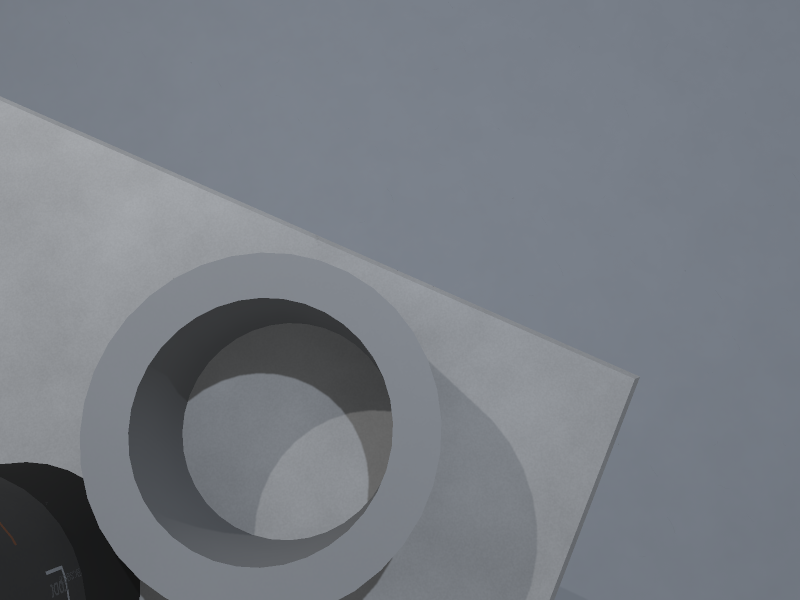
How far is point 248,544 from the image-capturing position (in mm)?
218

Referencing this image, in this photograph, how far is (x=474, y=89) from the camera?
3.098 ft

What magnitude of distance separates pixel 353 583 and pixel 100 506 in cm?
7.4

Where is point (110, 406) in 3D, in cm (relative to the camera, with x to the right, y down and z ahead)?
(-8.4, 3.1, 19.6)

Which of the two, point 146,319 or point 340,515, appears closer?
point 146,319

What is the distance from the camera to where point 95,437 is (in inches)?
7.64

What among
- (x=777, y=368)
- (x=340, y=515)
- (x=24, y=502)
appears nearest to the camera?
(x=24, y=502)

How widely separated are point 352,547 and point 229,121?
2.770ft

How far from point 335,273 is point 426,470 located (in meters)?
0.06

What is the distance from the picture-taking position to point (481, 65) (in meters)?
0.95

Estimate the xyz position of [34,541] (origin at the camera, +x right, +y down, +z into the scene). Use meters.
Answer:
(-0.098, 0.065, 0.181)

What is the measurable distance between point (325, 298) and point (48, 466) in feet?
0.40

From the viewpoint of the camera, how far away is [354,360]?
24.6cm

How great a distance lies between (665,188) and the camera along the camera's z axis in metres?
0.91

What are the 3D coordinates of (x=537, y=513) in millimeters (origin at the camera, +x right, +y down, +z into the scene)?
(48, 74, 235)

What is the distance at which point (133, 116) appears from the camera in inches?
37.04

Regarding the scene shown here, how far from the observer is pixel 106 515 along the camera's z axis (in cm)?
19.0

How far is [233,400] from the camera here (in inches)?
9.58

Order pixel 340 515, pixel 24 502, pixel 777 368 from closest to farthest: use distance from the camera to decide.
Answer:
pixel 24 502 < pixel 340 515 < pixel 777 368

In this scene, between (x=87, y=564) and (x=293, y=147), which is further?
(x=293, y=147)

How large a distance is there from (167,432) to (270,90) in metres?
0.80

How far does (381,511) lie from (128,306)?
12.6 centimetres

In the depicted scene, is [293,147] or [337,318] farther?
[293,147]
